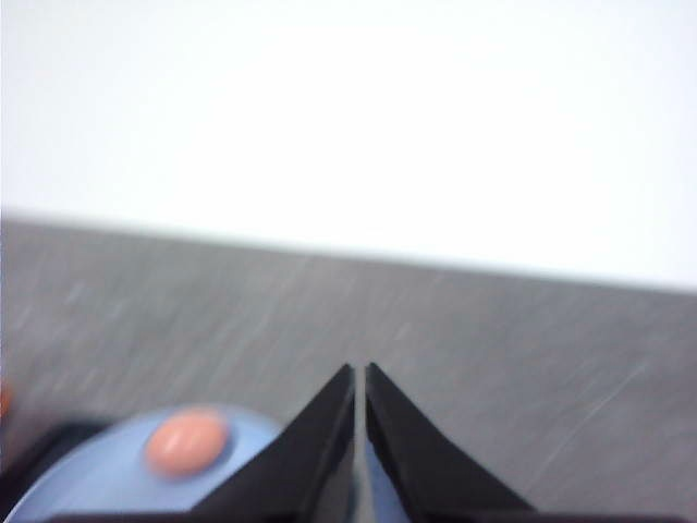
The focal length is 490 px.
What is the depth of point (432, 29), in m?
0.62
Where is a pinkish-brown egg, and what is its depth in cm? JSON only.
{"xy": [190, 440], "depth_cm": 36.7}
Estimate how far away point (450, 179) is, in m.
0.69
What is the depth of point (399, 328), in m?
0.59
